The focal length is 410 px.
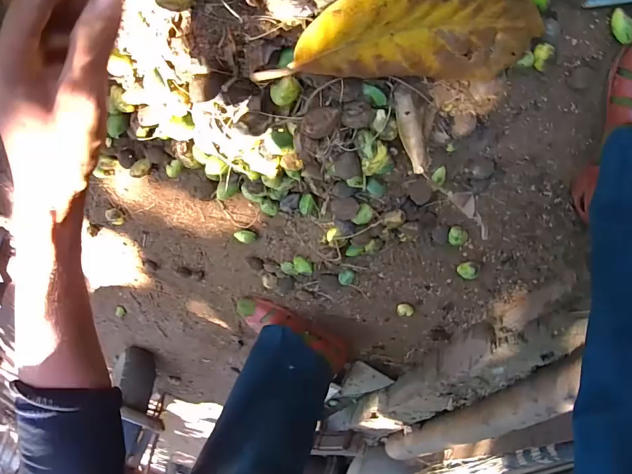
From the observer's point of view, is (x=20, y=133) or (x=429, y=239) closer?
(x=20, y=133)

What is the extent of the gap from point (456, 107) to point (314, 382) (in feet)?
1.686

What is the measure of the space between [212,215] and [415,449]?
2.473 ft

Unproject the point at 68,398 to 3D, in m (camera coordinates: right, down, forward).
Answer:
(-0.156, 0.104, 0.212)

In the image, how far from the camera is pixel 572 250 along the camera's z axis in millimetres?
473

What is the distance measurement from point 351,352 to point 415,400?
7.02 inches

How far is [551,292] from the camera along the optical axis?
1.675ft

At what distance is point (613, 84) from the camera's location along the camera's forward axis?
0.996 ft

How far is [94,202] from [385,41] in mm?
551

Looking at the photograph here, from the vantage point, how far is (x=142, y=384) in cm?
94.9

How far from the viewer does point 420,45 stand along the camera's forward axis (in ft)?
0.888

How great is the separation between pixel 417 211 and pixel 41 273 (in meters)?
0.405

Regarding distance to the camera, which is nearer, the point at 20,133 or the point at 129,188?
the point at 20,133

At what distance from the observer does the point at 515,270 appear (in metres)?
0.553

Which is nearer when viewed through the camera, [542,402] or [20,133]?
[20,133]

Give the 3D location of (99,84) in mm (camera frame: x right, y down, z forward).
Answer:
(-103, -75, 168)

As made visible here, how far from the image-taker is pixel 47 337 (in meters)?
0.201

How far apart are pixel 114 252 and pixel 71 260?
571 mm

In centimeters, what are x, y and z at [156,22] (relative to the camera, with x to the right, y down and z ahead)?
(-12.1, -17.2, 27.3)

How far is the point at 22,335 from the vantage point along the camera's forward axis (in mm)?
206

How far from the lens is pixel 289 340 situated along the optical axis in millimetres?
692
